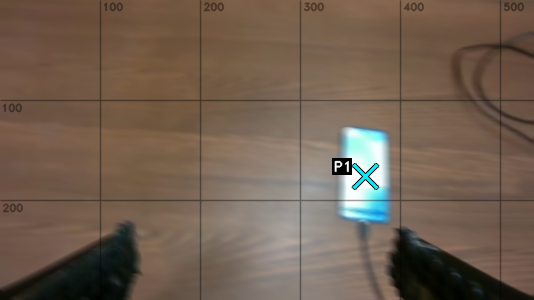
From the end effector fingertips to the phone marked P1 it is 39 cm.
